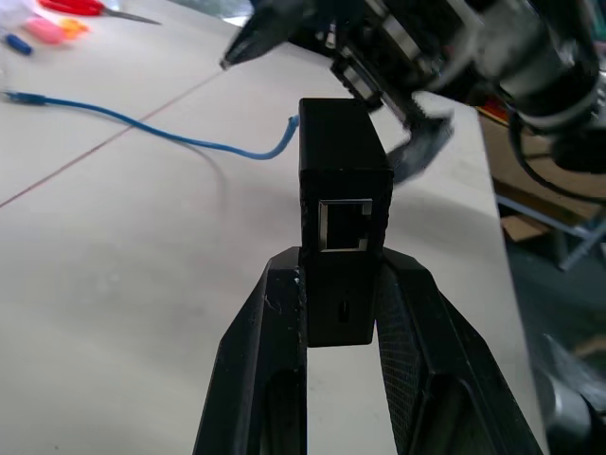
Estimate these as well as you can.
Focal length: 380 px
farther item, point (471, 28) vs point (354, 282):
point (471, 28)
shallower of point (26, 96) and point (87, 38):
point (26, 96)
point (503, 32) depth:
22.4 cm
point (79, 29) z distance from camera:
46.8 cm
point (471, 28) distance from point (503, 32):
6.3 cm
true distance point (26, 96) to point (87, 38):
18.7 cm
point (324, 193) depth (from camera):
8.2 cm
